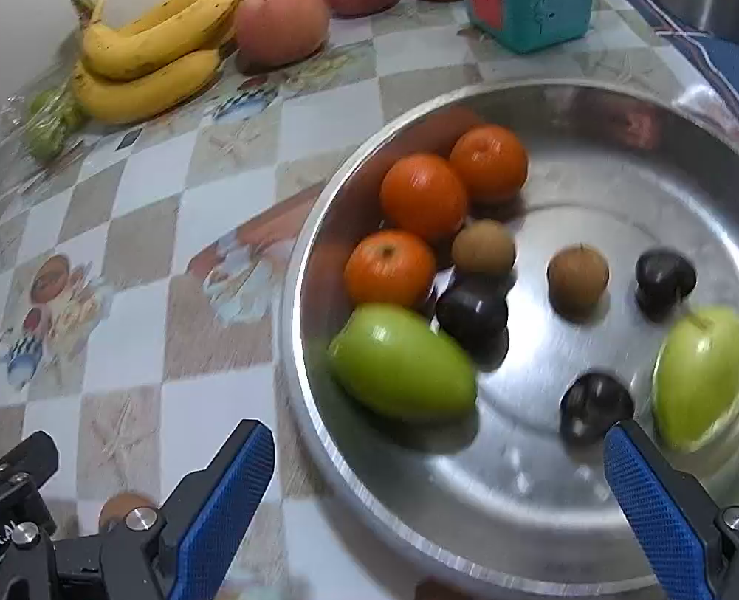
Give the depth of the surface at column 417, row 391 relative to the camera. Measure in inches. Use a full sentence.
The camera is separated from the surface at column 417, row 391 by 6.0 inches.
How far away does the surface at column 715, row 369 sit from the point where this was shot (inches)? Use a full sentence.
Relative to the camera, the surface at column 715, row 369 sits at a depth of 4.7 inches.
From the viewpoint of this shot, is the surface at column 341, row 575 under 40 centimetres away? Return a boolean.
True
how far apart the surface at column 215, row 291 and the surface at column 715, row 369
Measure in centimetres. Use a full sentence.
The surface at column 215, row 291 and the surface at column 715, row 369 are 22.9 centimetres apart.
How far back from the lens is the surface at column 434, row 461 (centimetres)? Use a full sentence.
Looking through the camera, the surface at column 434, row 461 is about 16.5 centimetres away.
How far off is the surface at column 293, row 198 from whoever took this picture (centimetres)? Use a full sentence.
The distance from the camera to the surface at column 293, row 198 is 24.5 centimetres.
